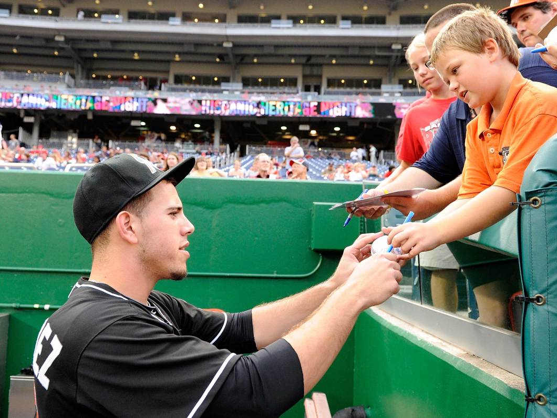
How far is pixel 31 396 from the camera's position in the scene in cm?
373

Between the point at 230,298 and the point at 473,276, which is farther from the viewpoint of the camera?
the point at 230,298

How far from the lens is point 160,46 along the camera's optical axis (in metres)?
33.9

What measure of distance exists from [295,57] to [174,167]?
34.2 meters

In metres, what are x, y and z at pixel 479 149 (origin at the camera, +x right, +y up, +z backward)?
(0.76, 0.22, -1.80)

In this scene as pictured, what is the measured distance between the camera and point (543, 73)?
6.81 feet

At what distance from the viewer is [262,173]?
23.1ft

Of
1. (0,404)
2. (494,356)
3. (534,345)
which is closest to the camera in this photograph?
(534,345)

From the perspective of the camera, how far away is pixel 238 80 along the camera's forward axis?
3504 centimetres

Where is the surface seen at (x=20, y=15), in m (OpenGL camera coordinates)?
(-16.93, 12.68, -32.12)

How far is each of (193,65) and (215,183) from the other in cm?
3368

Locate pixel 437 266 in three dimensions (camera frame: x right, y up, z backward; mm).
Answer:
(745, -267, -2241)

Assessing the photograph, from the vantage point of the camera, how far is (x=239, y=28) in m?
31.4

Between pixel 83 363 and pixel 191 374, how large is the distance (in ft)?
0.98

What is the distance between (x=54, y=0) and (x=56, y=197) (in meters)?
36.0

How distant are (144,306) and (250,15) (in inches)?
1395

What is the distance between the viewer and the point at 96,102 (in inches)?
1239

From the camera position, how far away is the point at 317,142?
3566cm

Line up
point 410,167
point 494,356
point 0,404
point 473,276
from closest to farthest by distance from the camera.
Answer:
point 494,356
point 473,276
point 410,167
point 0,404

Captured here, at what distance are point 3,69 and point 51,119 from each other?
17.4 feet

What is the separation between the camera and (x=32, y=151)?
969 inches

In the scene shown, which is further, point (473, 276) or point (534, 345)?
point (473, 276)

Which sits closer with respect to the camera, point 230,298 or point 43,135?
point 230,298
